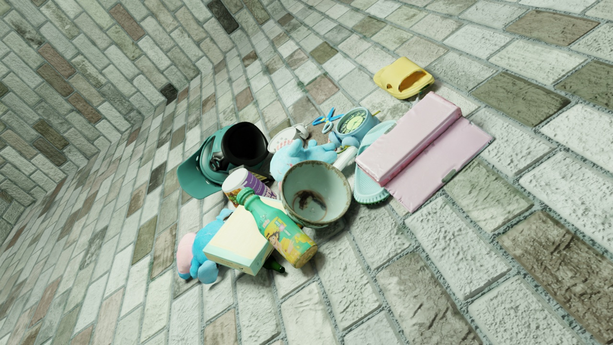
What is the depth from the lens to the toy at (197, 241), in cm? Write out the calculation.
Edge pixels: (224, 208), (206, 284)
Physical span parallel to the image plane ≈ 20.3 cm
Span in the image = √((224 - 206)² + (284 - 208)²) = 78 px
Focal length ≈ 440 px
Distance from the camera = focal length × physical span / span in the image = 440 × 20.3 / 78 = 114.5 cm
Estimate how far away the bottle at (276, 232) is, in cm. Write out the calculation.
Edge pixels: (240, 190), (309, 259)
Physical span parallel to the image plane ≈ 21.1 cm
Span in the image = √((309 - 240)² + (259 - 190)²) = 98 px
Distance from the camera = focal length × physical span / span in the image = 440 × 21.1 / 98 = 94.7 cm
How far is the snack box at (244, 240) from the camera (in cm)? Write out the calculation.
Edge pixels: (275, 199), (228, 267)
Physical span parallel to the image plane ≈ 19.3 cm
Span in the image = √((275 - 228)² + (267 - 199)²) = 83 px
Distance from the camera = focal length × physical span / span in the image = 440 × 19.3 / 83 = 102.3 cm
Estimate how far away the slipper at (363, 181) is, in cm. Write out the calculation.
Edge pixels: (378, 123), (371, 204)
Physical span parallel to the image plane ≈ 18.5 cm
Span in the image = √((378 - 371)² + (204 - 123)²) = 81 px
Distance from the camera = focal length × physical span / span in the image = 440 × 18.5 / 81 = 100.5 cm
